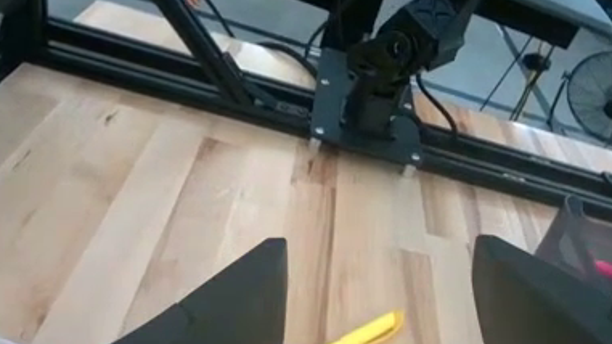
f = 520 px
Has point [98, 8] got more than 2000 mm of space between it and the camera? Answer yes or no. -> no
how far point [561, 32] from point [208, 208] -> 647 mm
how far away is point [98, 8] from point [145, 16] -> 55 mm
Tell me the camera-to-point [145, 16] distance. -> 673 mm
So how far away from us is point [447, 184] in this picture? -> 571 mm
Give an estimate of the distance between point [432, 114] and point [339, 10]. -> 263 mm
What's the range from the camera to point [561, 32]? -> 794 mm
